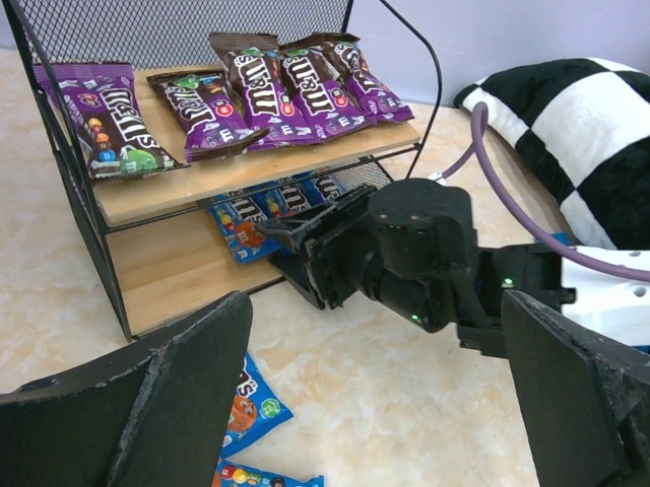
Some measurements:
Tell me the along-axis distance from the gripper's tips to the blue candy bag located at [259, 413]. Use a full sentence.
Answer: The gripper's remaining advance to be level with the blue candy bag located at [259, 413] is 4.9 centimetres.
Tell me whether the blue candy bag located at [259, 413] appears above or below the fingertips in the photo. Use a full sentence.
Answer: In the photo, the blue candy bag located at [259, 413] is below the fingertips.
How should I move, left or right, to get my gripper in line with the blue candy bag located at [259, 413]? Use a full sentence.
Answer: Measured against the claw, the blue candy bag located at [259, 413] lies left.
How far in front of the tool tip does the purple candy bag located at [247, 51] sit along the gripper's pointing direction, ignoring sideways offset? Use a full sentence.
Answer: To be level with the purple candy bag located at [247, 51], the gripper must still advance 29.8 centimetres.
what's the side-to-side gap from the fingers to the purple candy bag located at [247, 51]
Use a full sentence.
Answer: The TCP must translate sideways to align with the purple candy bag located at [247, 51], by 11.4 centimetres to the left.
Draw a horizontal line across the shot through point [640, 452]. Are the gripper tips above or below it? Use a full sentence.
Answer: In the shot, the gripper tips are above point [640, 452].
